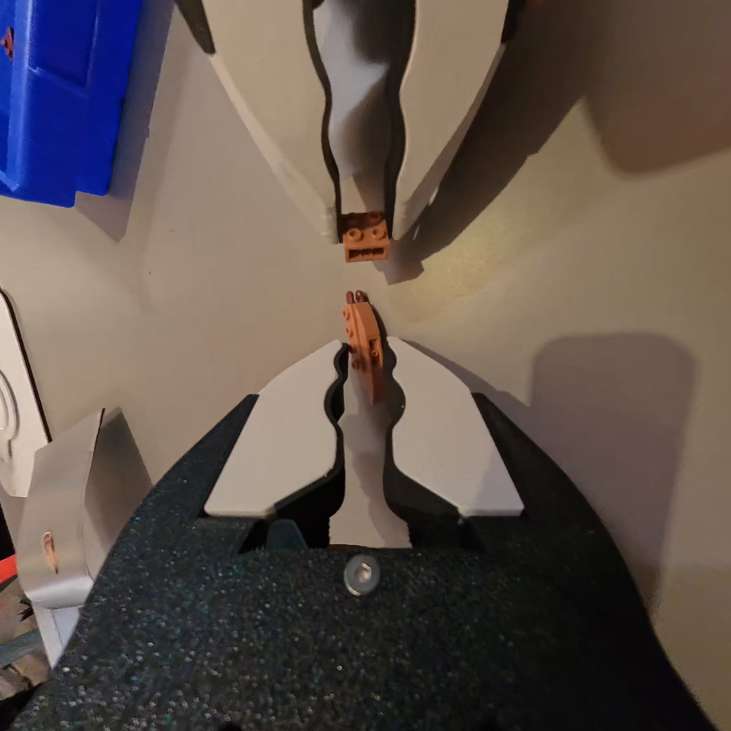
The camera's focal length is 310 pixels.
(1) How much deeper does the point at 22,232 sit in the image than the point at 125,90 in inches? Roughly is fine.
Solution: 3 inches
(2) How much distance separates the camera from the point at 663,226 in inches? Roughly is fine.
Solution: 4 inches
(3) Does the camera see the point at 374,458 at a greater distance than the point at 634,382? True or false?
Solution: true
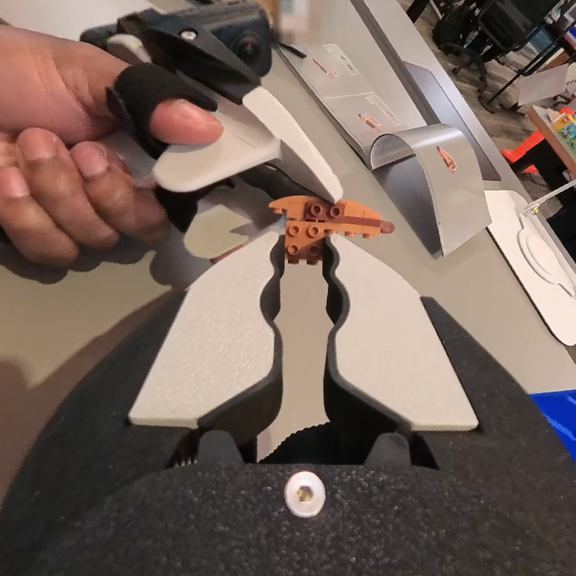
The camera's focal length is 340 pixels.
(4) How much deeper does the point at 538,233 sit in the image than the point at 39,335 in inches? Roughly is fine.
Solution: 12 inches
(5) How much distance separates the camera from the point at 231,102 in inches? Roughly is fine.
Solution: 5 inches
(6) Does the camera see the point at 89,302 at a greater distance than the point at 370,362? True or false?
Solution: true
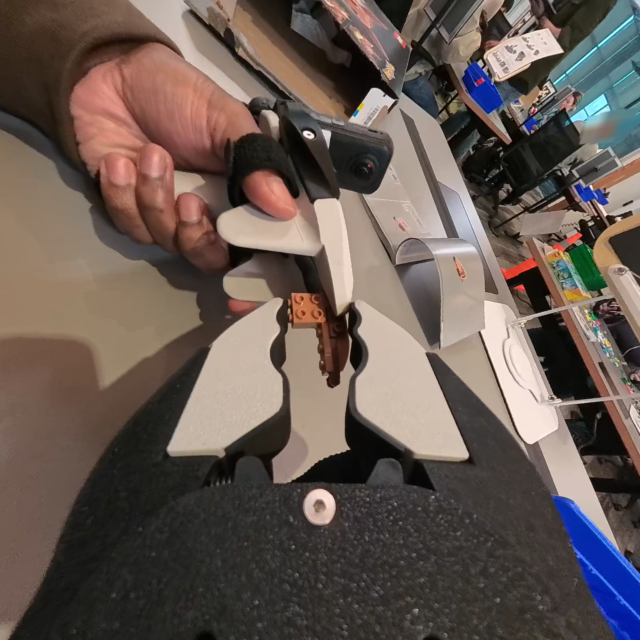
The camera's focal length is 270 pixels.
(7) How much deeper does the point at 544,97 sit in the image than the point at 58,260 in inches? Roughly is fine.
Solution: 153 inches
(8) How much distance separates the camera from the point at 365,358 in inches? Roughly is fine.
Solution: 4 inches
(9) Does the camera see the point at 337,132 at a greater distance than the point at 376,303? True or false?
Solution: false
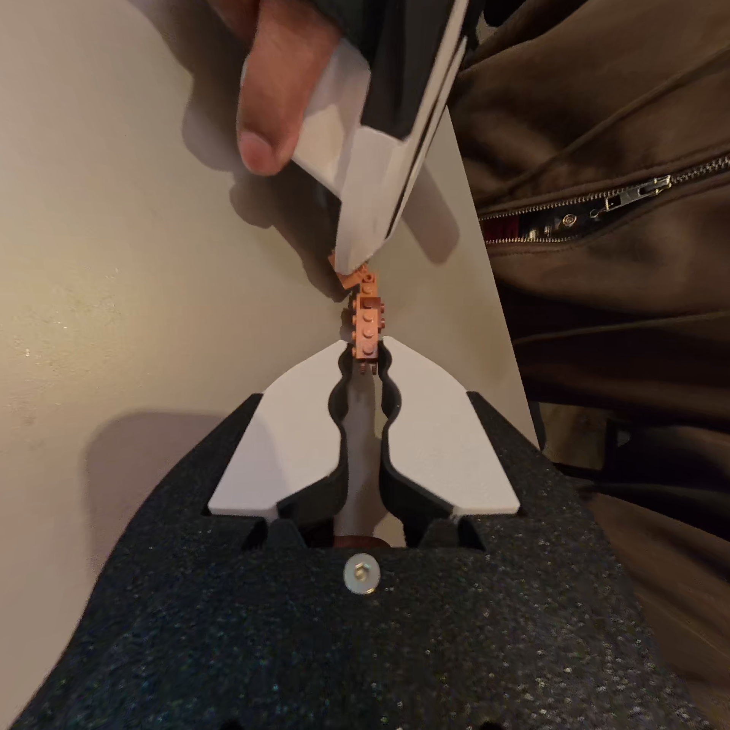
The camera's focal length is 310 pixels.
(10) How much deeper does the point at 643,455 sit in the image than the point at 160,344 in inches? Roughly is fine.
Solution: 6 inches
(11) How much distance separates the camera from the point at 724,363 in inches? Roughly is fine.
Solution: 8 inches
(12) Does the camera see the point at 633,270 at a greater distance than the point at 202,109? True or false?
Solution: true
